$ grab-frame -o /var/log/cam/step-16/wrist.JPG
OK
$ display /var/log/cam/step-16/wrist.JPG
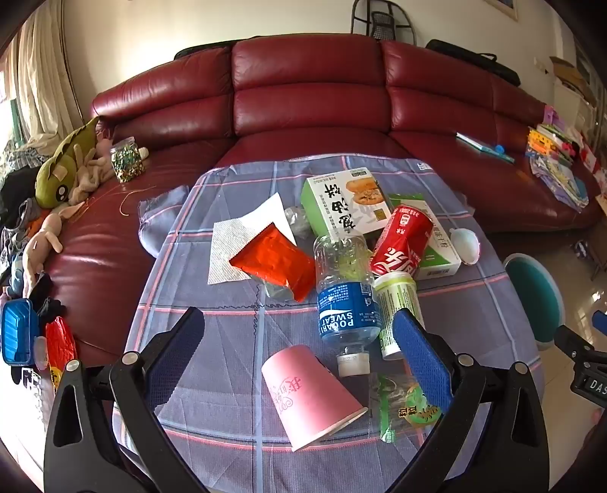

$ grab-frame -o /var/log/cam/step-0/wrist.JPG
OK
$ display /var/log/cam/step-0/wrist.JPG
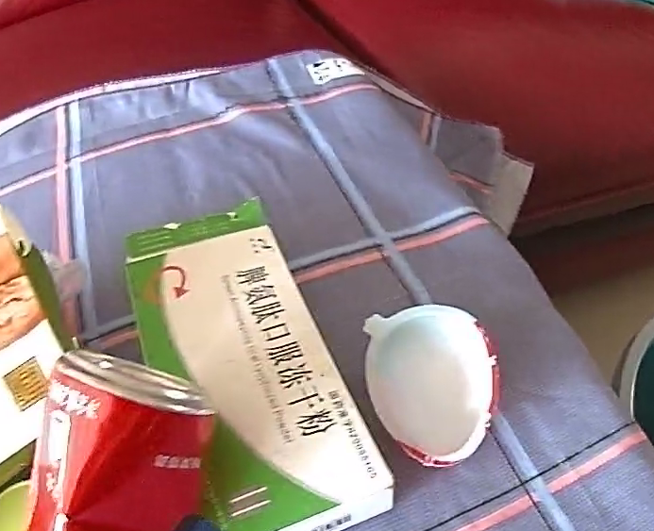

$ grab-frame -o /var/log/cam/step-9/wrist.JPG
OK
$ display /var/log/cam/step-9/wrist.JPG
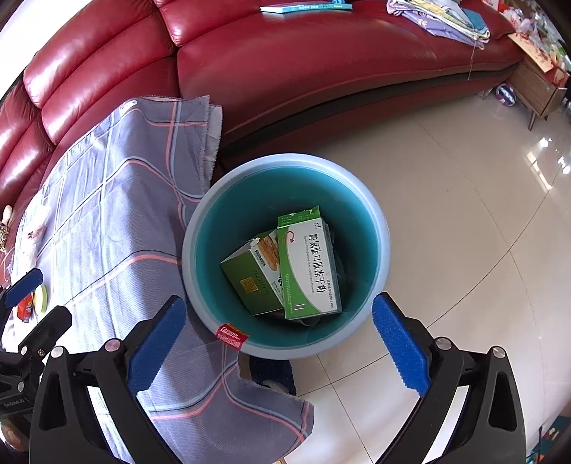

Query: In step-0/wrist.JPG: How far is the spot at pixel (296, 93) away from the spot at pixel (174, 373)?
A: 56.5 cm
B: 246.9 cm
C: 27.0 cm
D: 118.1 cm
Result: C
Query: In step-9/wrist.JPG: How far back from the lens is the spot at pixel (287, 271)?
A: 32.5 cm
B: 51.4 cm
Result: A
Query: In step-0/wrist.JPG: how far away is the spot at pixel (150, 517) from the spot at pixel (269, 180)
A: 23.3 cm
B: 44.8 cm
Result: A
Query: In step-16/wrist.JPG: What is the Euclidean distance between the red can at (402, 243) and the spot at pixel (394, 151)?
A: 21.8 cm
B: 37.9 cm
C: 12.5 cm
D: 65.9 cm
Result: D
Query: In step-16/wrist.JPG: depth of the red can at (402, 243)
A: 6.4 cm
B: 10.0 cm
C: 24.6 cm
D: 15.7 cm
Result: C
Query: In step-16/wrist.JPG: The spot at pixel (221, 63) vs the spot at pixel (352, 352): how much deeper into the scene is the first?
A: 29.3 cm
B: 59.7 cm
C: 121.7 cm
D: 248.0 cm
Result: B
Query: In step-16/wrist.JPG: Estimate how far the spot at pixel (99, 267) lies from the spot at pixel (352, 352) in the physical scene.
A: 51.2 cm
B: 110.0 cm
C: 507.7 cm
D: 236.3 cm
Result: A
